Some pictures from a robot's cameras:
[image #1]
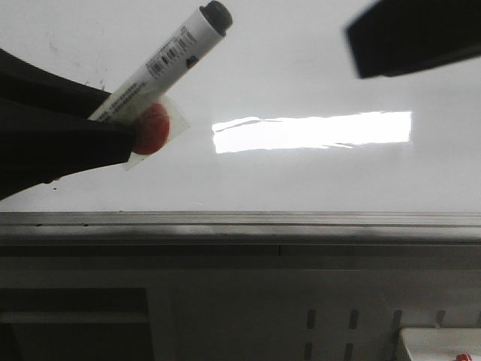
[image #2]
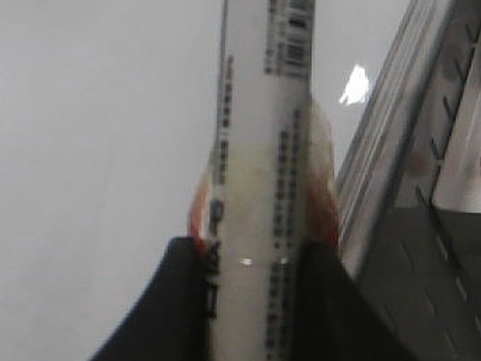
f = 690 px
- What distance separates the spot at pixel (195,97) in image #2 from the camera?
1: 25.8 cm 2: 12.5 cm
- 1
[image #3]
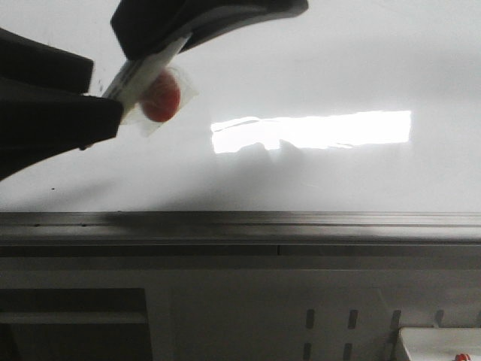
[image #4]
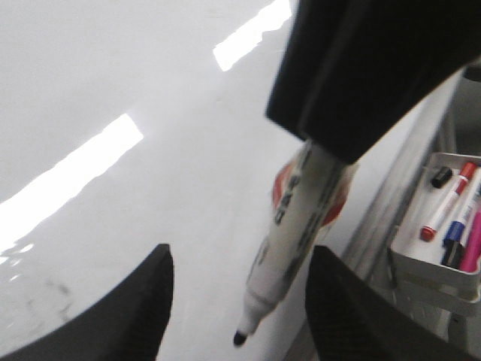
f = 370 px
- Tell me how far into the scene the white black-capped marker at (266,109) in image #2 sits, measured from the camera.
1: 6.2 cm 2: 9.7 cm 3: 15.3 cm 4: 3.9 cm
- 2
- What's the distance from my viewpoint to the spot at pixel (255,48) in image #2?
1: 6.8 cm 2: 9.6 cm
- 2
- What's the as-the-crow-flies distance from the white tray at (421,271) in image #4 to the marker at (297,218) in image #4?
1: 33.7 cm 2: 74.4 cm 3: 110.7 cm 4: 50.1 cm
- 1
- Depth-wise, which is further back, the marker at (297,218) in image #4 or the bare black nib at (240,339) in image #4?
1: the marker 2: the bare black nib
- 2
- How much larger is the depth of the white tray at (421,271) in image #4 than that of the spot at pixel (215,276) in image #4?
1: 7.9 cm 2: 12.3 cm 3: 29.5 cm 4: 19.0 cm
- 4
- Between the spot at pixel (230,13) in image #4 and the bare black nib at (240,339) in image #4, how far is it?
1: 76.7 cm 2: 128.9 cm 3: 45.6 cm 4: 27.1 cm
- 4
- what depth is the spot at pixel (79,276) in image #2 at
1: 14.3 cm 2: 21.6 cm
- 2
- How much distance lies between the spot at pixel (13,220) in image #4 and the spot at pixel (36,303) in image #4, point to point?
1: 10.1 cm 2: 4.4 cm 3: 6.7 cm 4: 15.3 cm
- 2
